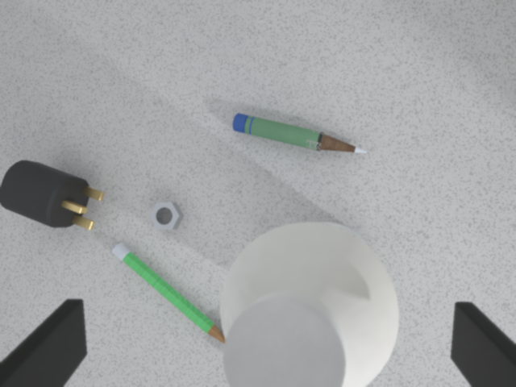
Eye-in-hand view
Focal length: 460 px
In the direction the gripper is pointing, how far off is the nut (cm)? Just the number. Answer: 18.9
The marker at 290,134 right of the gripper? Answer: yes
Tell me if the tool tip is pointed at the pencil at 168,292 with no more than 5 cm of miss. Answer: no
From the end effector's own viewpoint, up or down to point at the bottle? Answer: up
Does the plug lie closer than 17 cm to the tips of the claw? Answer: no
Identify whether the nut is left or right of the gripper in the image. Answer: left
Tell me whether the marker at 290,134 is above or below the gripper axis in the wrist view, and how far. Give it in cm. Just the number. Count down as positive. Answer: -4.7
